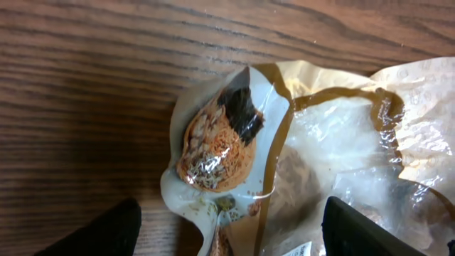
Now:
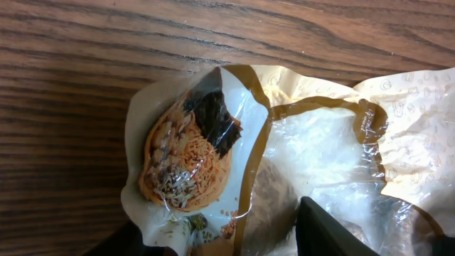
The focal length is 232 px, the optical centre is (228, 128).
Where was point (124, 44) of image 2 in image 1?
[150, 31]
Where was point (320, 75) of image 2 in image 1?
[330, 64]
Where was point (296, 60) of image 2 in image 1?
[308, 49]
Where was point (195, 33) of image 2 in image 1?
[215, 22]
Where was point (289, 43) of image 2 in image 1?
[302, 33]
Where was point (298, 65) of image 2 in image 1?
[310, 54]
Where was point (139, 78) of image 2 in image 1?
[163, 62]
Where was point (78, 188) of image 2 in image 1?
[106, 162]
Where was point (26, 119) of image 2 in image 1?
[63, 97]
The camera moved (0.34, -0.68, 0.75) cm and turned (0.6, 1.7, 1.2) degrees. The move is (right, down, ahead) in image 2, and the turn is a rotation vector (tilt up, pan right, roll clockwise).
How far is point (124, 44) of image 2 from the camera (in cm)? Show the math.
Same point in image 1: (150, 31)
Lens distortion: small
Corrected for the turn = (150, 31) rotated by (-0.6, -1.7, -1.2) degrees = (141, 35)
Shift in x = 141 − 124 = 17 px
Pixels from centre = 141 − 228 = -87 px
Depth = (focal length × move right − pixels from centre × move ahead) ÷ shift = (232 × 0.34 − (-87) × 0.75) ÷ 17 = (78.88 − (-65.25)) ÷ 17 = 144.13 ÷ 17 = 8.5 cm
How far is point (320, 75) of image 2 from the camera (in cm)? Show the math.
Same point in image 1: (330, 64)
Lens distortion: small
Corrected for the turn = (330, 64) rotated by (-0.6, -1.7, -1.2) degrees = (320, 65)
Shift in y = 65 − 75 = -10 px
Pixels from centre = 65 − 128 = -63 px
Depth = (focal length × move down − pixels from centre × move ahead) ÷ shift = (232 × (-0.68) − (-63) × 0.75) ÷ (-10) = (-157.76 − (-47.25)) ÷ (-10) = -110.51 ÷ (-10) = 11.1 cm
